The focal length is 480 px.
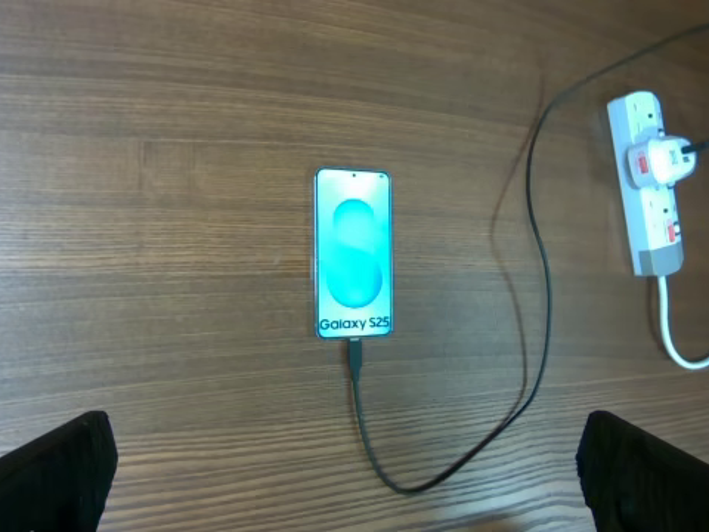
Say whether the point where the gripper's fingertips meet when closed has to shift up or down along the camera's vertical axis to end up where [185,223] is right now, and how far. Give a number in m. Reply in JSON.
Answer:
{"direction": "up", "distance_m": 0.067}

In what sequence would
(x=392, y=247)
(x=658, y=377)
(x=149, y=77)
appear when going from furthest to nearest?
(x=658, y=377), (x=392, y=247), (x=149, y=77)

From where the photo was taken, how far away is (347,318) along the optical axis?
414mm

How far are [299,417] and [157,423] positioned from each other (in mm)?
112

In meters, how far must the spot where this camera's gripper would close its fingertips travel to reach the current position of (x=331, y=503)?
0.359

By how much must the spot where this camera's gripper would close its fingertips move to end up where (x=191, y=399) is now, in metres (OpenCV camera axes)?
(-0.126, 0.071, 0.278)

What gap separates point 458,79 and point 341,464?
0.380 meters

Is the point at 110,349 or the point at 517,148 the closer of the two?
the point at 110,349

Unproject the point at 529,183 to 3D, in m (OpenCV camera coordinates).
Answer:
(0.183, -0.086, 0.501)

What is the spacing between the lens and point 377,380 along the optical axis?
1.413ft

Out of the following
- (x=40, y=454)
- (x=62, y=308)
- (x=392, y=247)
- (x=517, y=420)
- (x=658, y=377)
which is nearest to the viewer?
(x=40, y=454)

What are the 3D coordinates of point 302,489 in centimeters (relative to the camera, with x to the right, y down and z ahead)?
(-4.4, 18.9, 40.2)

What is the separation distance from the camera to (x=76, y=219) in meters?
0.348

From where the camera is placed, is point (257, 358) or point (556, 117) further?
point (556, 117)

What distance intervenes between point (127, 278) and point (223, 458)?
160 mm

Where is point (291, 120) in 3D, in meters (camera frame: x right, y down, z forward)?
(-0.054, -0.125, 0.411)

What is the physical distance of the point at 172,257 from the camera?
37.1 cm

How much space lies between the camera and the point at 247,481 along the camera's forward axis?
38.6 cm

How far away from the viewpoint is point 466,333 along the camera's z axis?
0.466 m

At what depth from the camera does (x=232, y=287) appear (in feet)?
1.271

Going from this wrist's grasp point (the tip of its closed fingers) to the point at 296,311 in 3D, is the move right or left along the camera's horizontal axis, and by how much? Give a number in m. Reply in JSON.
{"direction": "left", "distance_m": 0.048}

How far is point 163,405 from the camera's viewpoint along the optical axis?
365 millimetres

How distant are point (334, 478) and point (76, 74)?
0.382 m

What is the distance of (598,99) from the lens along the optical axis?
54.2 centimetres

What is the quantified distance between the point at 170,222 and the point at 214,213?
35 millimetres

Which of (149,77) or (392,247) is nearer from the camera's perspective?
(149,77)

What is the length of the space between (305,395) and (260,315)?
0.078m
